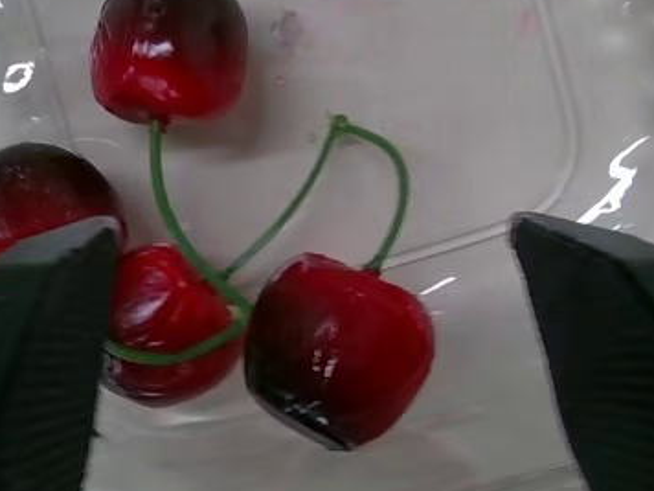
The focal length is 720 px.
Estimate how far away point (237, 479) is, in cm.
15.0
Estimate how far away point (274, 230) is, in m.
0.153
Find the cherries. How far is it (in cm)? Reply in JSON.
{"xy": [340, 344], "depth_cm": 11.3}
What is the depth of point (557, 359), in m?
0.089
